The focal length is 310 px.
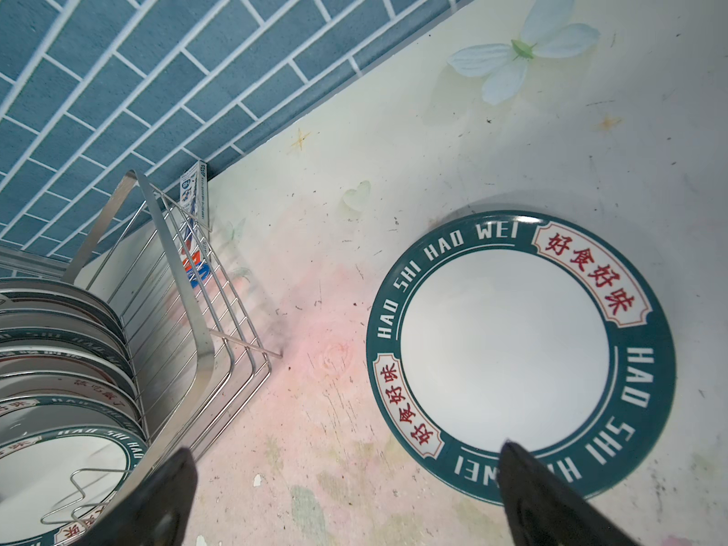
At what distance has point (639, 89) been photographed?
24.1 centimetres

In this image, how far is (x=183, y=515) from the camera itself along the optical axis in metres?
0.084

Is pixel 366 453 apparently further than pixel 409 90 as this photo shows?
No

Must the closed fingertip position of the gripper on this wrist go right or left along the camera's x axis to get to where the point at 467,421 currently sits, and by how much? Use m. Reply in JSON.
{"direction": "right", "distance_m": 0.081}

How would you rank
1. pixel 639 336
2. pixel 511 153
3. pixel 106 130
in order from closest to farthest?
pixel 639 336 < pixel 511 153 < pixel 106 130

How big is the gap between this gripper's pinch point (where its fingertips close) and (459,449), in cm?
15.3

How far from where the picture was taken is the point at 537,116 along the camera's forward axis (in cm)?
26.9

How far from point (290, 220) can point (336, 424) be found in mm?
221

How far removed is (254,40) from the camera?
358 mm

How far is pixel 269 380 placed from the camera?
12.57 inches

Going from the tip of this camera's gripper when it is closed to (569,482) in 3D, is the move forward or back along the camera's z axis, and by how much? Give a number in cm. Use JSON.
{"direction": "forward", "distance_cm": 8.6}

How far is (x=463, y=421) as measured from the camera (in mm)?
223

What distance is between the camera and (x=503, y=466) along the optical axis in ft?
0.281

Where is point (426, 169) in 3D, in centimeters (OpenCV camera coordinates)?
(5.9, -9.2, 30.4)

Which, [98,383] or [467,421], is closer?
[467,421]

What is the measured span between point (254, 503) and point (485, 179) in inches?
13.99

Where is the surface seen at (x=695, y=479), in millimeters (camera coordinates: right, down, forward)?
(177, 104, 173)

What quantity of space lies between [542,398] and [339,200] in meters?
0.249

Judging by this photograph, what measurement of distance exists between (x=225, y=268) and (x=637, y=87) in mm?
434

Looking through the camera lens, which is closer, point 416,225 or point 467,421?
point 467,421

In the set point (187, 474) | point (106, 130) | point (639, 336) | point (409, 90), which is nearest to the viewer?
point (187, 474)

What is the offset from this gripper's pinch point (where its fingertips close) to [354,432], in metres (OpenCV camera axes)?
(-0.002, 0.076, 0.172)

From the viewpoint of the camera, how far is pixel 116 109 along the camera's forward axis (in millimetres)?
395

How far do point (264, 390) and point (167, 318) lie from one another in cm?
22.8

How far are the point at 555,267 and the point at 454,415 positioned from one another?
120 millimetres

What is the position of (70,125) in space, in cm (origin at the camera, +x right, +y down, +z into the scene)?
(-40.2, -18.8, 40.0)

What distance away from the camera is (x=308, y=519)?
0.259m
